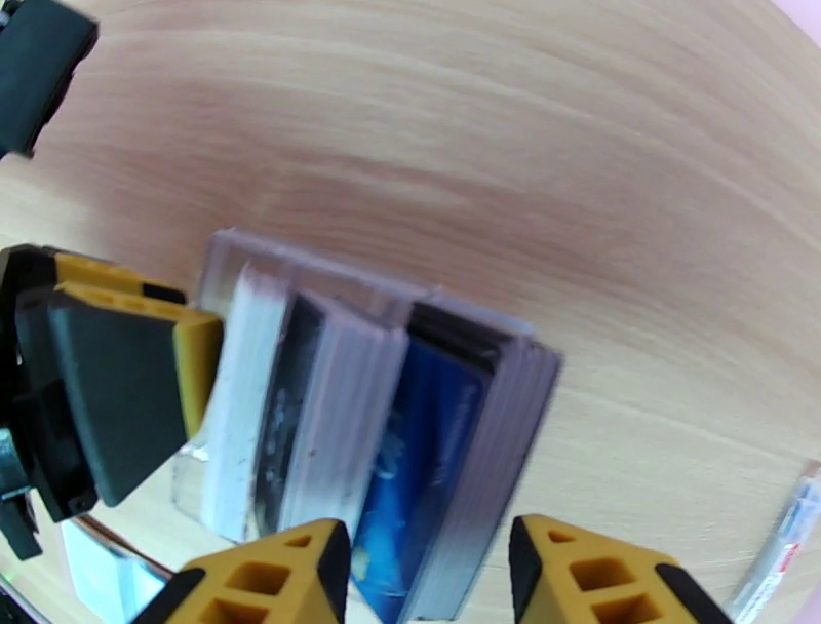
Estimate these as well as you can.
**Question:** What's the approach distance from the fingertips to the blue credit card at (440, 393)?
A. 2.5cm
B. 1.5cm
**Answer:** A

**Question:** Which way, and how far, should the hand shift sideways to be centered on the blue credit card at (440, 393), in centimetres?
**Answer:** 0.2cm to the right

